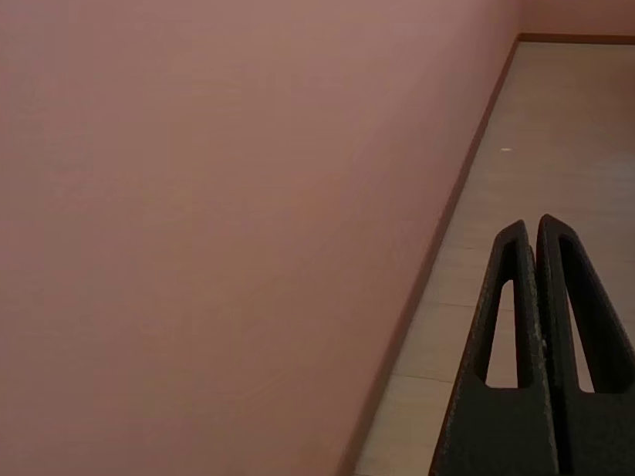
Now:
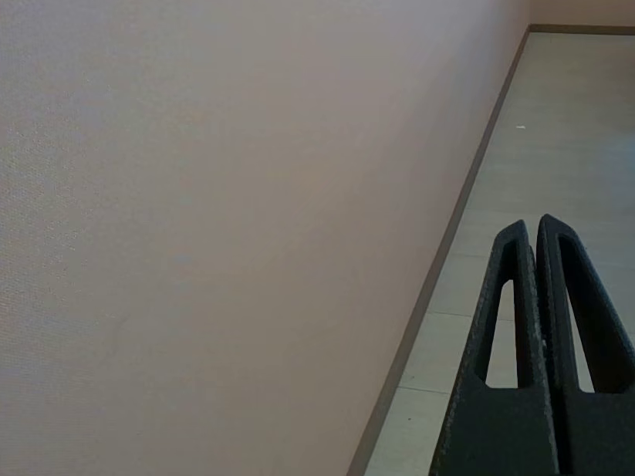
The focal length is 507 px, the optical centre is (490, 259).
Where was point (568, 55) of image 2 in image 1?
[558, 66]
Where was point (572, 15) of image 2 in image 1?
[563, 23]
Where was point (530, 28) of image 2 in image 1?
[520, 37]
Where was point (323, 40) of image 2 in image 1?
[221, 94]
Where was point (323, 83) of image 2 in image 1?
[223, 149]
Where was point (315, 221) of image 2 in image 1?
[216, 323]
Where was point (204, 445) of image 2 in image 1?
out of view
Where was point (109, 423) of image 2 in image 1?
out of view
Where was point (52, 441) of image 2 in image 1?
out of view
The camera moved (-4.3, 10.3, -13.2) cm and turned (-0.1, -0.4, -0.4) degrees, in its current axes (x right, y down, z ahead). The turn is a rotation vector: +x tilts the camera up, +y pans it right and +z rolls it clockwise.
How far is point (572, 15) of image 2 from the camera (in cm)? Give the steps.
Match in image 1: (563, 23)
Lens distortion: small
Without the rotation = (563, 23) rotated by (0.1, 0.4, 0.4) degrees = (568, 22)
Disparity in y = 22 - 15 = 7 px, too small to triangulate
Depth ≈ 275.8 cm
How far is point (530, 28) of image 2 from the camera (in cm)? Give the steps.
Match in image 1: (520, 37)
Lens distortion: small
Without the rotation = (520, 37) rotated by (0.1, 0.4, 0.4) degrees = (525, 36)
Disparity in y = 36 - 28 = 8 px, too small to triangulate
Depth ≈ 278.0 cm
